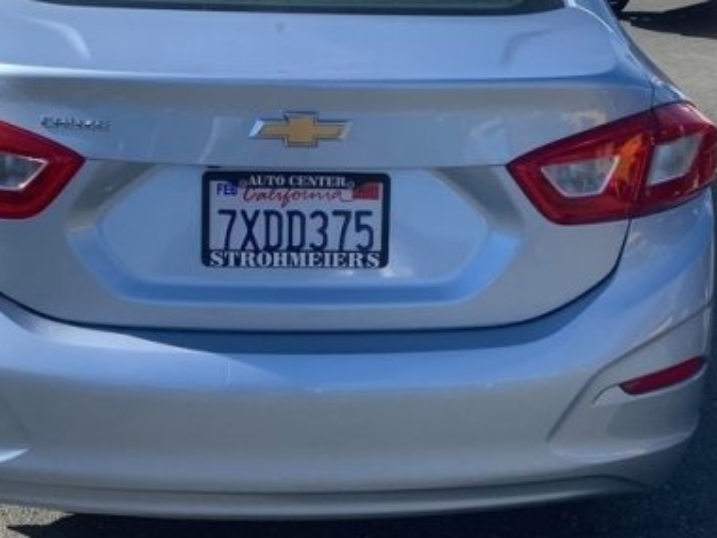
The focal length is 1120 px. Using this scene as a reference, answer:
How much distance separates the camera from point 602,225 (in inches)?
90.0

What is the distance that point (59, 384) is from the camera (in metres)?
2.12

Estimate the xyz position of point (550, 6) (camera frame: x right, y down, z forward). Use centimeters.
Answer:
(46, -63, 268)

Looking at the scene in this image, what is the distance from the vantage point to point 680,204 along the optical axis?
7.85 feet

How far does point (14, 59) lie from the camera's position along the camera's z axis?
214cm

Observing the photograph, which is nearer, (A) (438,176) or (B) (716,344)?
(A) (438,176)

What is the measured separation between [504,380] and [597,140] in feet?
1.68

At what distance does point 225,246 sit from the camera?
217 centimetres

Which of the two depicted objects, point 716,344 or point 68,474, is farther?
point 716,344

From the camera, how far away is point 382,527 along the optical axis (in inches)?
119

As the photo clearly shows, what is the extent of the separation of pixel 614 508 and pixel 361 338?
1.26 metres

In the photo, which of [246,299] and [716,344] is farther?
[716,344]

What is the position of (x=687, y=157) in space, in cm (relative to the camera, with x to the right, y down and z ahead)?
(69, -24, 239)

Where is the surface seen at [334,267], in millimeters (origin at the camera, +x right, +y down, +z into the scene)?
(-48, -5, 2217)

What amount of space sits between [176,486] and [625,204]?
106 cm

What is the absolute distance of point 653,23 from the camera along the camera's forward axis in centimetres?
1022

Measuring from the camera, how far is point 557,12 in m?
2.64

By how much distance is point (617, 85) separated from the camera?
2.27 metres

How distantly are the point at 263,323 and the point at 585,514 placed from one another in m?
1.33

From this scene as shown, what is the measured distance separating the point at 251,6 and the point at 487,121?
0.68m

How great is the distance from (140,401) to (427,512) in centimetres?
63
